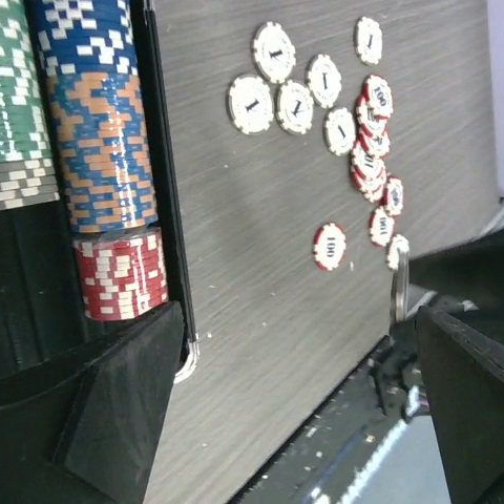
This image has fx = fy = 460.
> Give me the side offset to the white chip @ (250, 102), measured from the fingertips.
The side offset from the fingertips to the white chip @ (250, 102) works out to 0.032 m to the left.
> Along the gripper's forward direction, how far do the fingertips have left to the white chip @ (250, 102)?
In the gripper's forward direction, the gap from the tips to the white chip @ (250, 102) measures 0.190 m.
